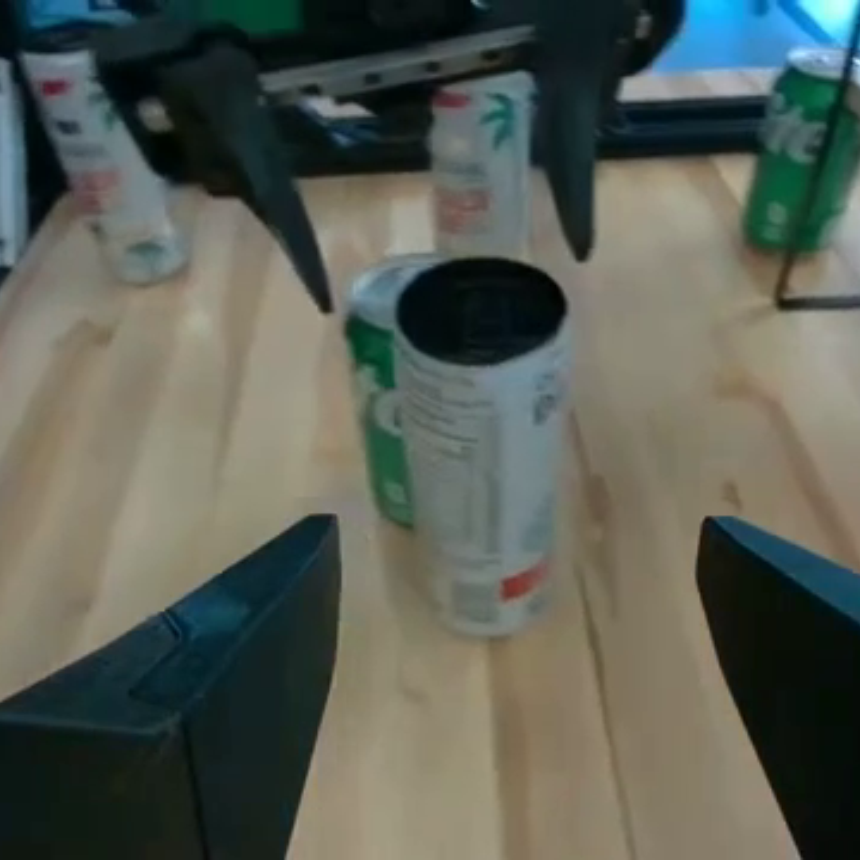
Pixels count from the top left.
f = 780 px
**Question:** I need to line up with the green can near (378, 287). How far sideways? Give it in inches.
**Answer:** 1.8in to the left

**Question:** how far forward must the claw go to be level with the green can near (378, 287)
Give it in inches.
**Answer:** About 8.4in

